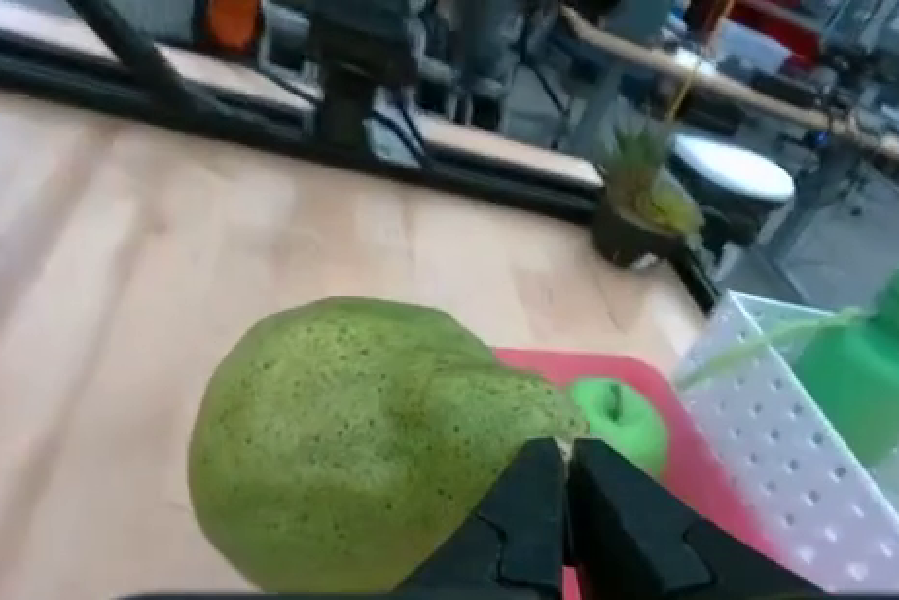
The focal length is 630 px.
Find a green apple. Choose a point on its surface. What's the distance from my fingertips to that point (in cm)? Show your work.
Where the fingertips would meet: at (564, 457), depth ≈ 10.9 cm
Green apple: at (623, 417), depth ≈ 34.3 cm
Ahead = object depth - fingertip depth = 34.3 - 10.9 = 23.4 cm
Right of the fingertips ≈ 5.5 cm
Down from the fingertips ≈ 1.8 cm
Straight-line distance = sqrt(ahead^2 + right^2 + down^2) = sqrt(23.4^2 + 5.5^2 + 1.8^2) = 24.1 cm
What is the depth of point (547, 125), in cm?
277.9
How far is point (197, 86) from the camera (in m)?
0.565
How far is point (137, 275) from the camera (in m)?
0.406
